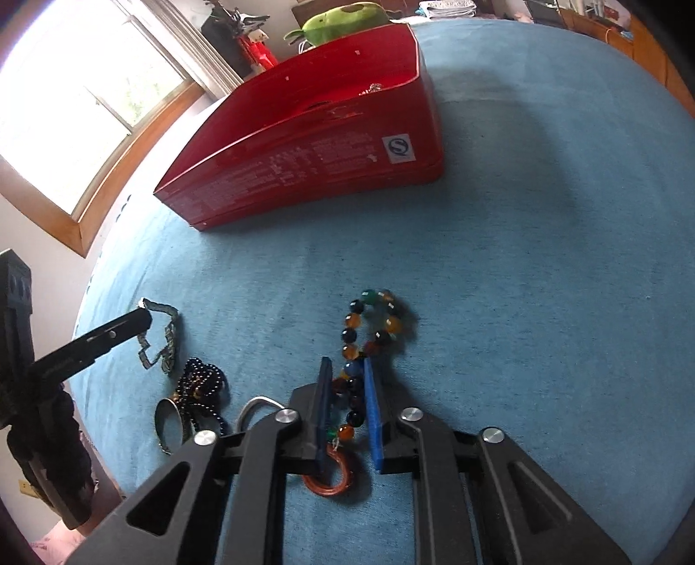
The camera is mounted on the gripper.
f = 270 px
Please report the distance between the lens and the spot at <484, 319>. Use a full sentence.
Answer:
From the lens, the spot at <484, 319> is about 11.1 cm away.
How far from the spot at <484, 319> is the spot at <181, 341>? Use a full sentence.
Answer:
Going straight from the spot at <181, 341> to the spot at <484, 319> covers 21.8 cm.
Any idea how far the spot at <432, 450> is from the spot at <154, 201>? Use a full sentence.
Answer:
The distance from the spot at <432, 450> to the spot at <154, 201> is 56.0 cm.
please estimate depth for the spot at <512, 95>
Use a full sentence.
Answer:
From where the picture was taken, the spot at <512, 95> is about 15.6 cm away.
Estimate the distance from the camera to the spot at <432, 450>. Use a full sentence.
Answer:
The spot at <432, 450> lies at roughly 6.1 cm from the camera.
